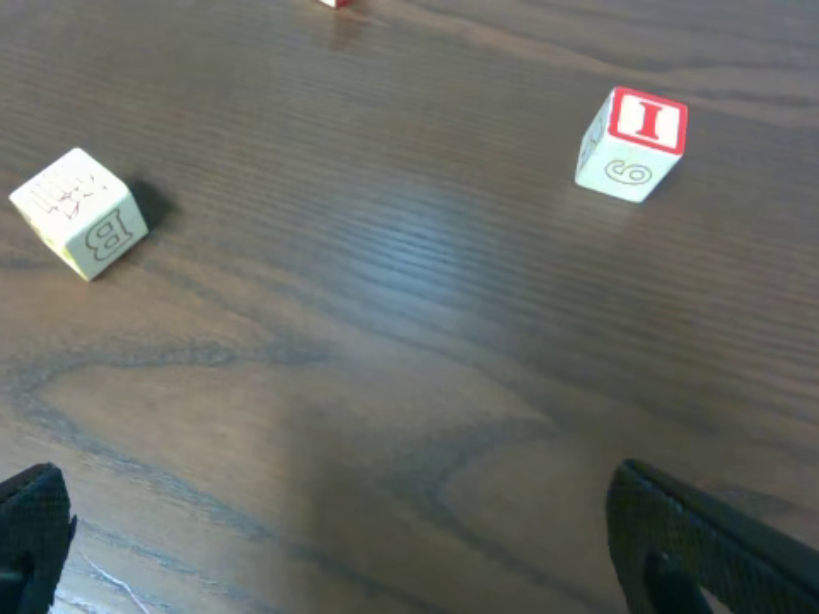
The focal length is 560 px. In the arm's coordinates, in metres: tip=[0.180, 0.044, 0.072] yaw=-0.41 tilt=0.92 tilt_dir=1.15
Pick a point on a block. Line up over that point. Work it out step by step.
Block: at (635, 135)
Spot straight below the gripper: (323, 549)
Gap right in the picture ~ 0.117 m
Gap up in the picture ~ 0.145 m
Picture right, in the arm's axes = (cos(yaw), sin(yaw)) = (cos(-0.41), sin(-0.41)) = (0.917, -0.399)
Picture up, in the arm's axes = (-sin(yaw), cos(yaw)) = (0.399, 0.917)
Move = gap right * picture right + gap up * picture up = 0.117 * (0.917, -0.399) + 0.145 * (0.399, 0.917) = (0.165, 0.086) m
Target = tip + move = (0.180, 0.044) + (0.165, 0.086) = (0.345, 0.130) m
Length of the move = sqrt(0.165**2 + 0.086**2) = 0.186 m
Lined up before moving (within 0.02 m)? 0.186 >= 0.02, so no
